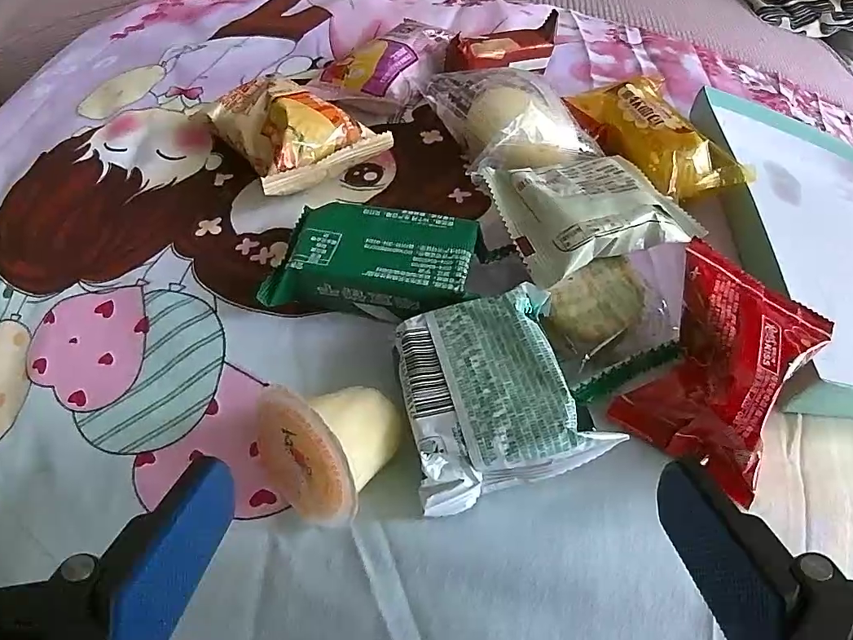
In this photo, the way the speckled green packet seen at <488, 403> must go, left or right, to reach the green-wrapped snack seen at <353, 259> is left.
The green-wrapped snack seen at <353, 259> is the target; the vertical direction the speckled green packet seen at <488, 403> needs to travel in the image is up.
